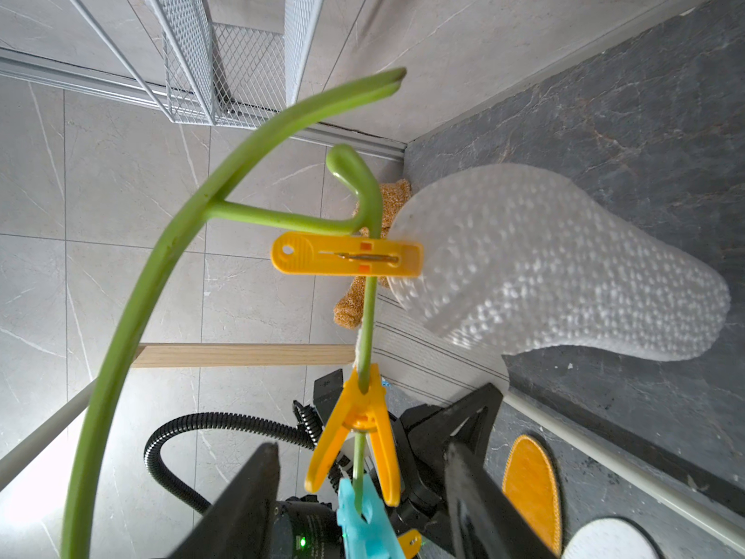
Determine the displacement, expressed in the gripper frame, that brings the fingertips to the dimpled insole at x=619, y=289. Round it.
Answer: 12 cm right, 2 cm up and 7 cm forward
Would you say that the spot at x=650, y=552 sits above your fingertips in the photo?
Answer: no
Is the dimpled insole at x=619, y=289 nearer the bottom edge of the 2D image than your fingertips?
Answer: no
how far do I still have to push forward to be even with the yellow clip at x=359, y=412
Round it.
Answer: 3 cm
